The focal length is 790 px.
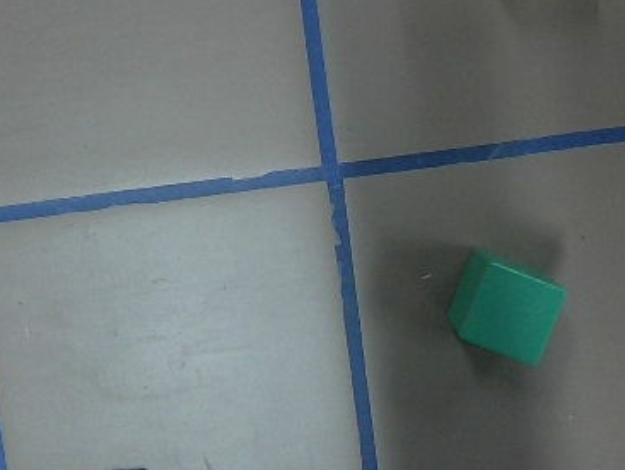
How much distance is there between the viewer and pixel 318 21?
480 millimetres

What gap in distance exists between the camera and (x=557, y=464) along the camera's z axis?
1.726 feet

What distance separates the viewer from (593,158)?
493 millimetres

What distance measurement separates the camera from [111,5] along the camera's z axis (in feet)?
1.570

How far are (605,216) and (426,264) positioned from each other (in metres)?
0.117

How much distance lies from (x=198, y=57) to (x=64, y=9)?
86mm

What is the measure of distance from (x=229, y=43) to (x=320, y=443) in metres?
0.263

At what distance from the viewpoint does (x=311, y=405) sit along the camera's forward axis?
0.520 m

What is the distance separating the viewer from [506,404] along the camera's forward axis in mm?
519

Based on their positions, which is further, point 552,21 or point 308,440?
point 308,440

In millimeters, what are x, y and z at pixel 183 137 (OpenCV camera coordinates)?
(-80, -61, 491)

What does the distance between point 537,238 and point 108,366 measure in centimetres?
28.6

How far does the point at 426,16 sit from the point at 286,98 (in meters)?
0.100

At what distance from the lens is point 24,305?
0.509m

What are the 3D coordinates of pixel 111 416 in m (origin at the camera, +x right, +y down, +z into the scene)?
(-0.130, 0.117, 0.521)

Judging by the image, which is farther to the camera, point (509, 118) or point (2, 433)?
point (2, 433)

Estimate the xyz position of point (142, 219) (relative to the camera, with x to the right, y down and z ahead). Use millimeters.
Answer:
(-107, -10, 500)

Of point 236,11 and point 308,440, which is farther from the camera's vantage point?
point 308,440

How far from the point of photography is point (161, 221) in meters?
0.500

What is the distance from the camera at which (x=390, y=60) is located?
19.04 inches

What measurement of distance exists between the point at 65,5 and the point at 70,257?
0.510 ft
